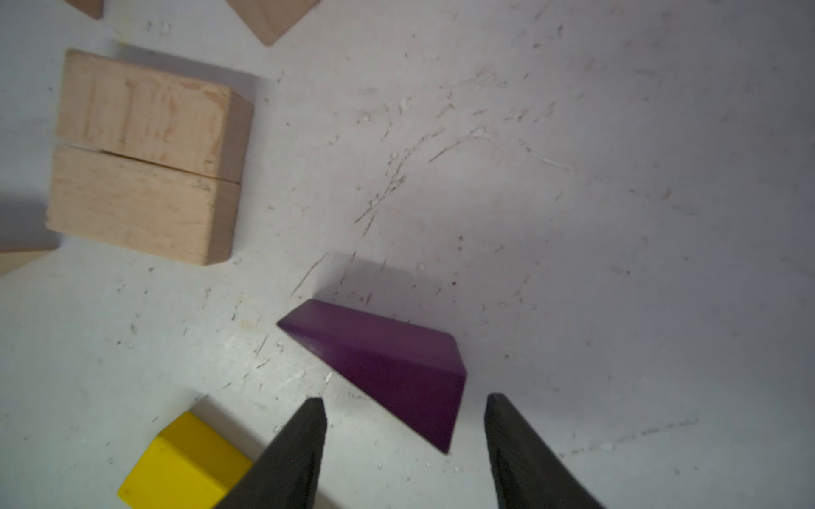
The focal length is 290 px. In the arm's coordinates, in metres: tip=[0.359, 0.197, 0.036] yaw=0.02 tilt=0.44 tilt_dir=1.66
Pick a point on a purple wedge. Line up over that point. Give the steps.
Purple wedge: pixel (387, 365)
Going straight down, the gripper lands at: (404, 413)
Error right in the picture: about -0.005 m
Error up in the picture: about 0.019 m
Picture right, in the arm's axes = (cos(yaw), sin(yaw)) = (cos(0.02), sin(0.02)) = (1.000, 0.020)
Picture up, in the arm's axes = (-sin(yaw), cos(yaw)) = (-0.020, 1.000)
Move = error right * picture right + error up * picture up = -0.005 * (1.000, 0.020) + 0.019 * (-0.020, 1.000) = (-0.005, 0.019) m
Target = tip + move = (0.359, 0.197) + (-0.005, 0.019) = (0.354, 0.216) m
Distance to move = sqrt((-0.005)^2 + 0.019^2) = 0.01965 m
Lined up before moving (within 0.02 m)? 0.01965 < 0.02, so yes
